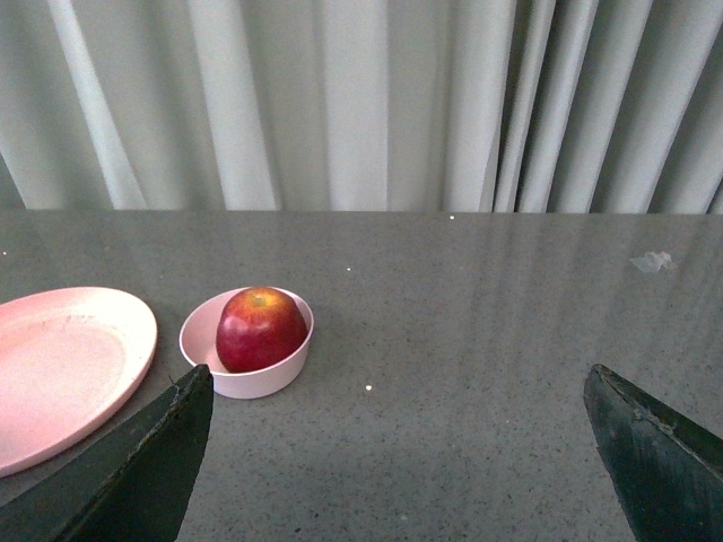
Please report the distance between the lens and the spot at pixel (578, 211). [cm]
About 70.6cm.
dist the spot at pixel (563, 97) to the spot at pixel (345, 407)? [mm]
About 490mm.
